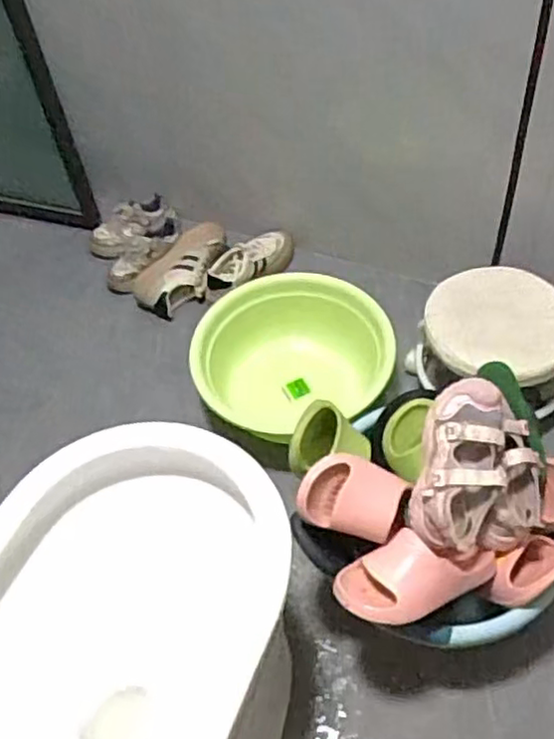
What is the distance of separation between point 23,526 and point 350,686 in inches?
21.07

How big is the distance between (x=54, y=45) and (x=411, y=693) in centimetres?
132.1

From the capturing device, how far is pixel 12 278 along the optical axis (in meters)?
1.603

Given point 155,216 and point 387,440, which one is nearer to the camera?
point 387,440

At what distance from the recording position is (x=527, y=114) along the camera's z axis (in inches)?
43.08

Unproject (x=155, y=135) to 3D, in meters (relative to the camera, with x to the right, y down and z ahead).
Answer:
(-0.269, -0.518, 1.537)

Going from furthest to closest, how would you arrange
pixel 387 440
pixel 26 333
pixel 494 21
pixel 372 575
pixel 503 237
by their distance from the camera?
pixel 26 333 > pixel 503 237 > pixel 494 21 > pixel 387 440 > pixel 372 575

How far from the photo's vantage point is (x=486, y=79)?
1244mm

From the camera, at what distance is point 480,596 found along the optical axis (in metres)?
0.953

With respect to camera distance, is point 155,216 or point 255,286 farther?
point 155,216

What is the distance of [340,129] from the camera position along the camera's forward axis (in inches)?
52.34

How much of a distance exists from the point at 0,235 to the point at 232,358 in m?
0.730

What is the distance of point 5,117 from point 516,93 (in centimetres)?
111.8

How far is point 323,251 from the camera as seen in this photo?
164.3 cm

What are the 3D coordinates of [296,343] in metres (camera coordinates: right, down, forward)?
(0.039, -0.052, 1.360)

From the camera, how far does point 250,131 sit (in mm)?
1375

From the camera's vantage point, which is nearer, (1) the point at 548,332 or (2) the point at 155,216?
(1) the point at 548,332

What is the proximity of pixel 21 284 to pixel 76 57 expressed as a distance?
513 millimetres

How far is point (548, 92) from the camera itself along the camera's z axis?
3.440 feet

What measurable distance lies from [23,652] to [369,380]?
74.8 cm

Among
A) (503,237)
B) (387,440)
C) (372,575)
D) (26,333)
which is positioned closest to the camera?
(372,575)

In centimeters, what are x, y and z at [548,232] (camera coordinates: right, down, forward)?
(52.0, -26.2, 131.8)

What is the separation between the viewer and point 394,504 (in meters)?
0.920
